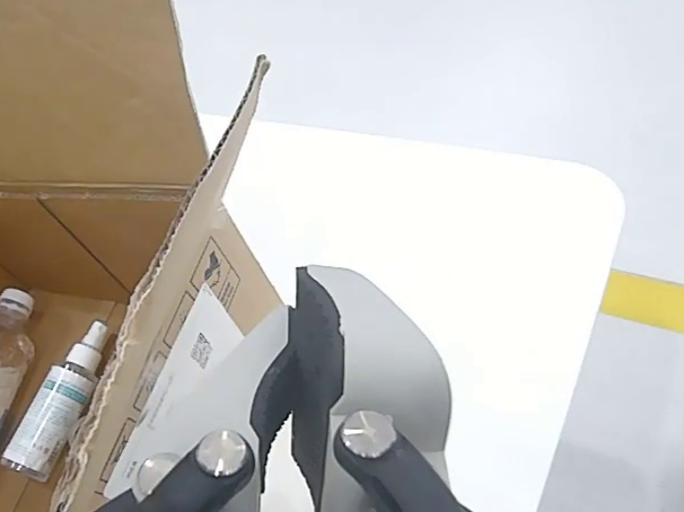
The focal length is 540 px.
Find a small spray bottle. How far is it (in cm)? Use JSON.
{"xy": [68, 386], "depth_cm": 44.8}
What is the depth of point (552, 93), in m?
1.326
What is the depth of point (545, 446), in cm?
34.6
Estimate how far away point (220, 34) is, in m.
1.862
